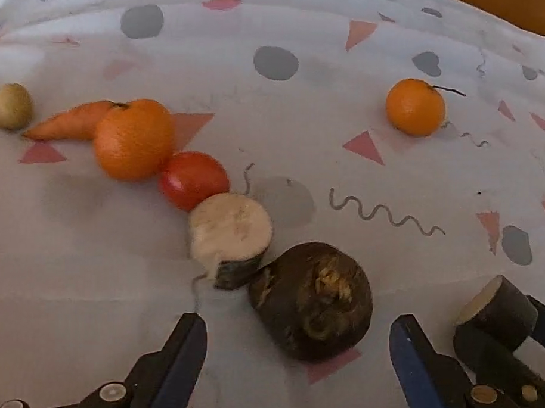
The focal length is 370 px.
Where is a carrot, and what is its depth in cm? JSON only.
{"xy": [76, 123], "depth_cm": 15.5}
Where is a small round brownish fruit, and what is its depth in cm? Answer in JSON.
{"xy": [9, 104], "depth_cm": 14.3}
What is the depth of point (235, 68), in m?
0.220
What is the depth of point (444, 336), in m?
0.161
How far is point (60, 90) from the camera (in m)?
0.174
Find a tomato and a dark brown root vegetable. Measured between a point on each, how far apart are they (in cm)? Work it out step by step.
Tomato: at (192, 177), depth ≈ 14.6 cm
Dark brown root vegetable: at (311, 298), depth ≈ 12.9 cm
Difference in the image plane ≈ 6.6 cm
Depth difference = 14.6 − 12.9 = 1.7 cm
Straight-line distance = √(difference in the image plane² + depth difference²) = √(6.6² + 1.7²) = 6.8 cm
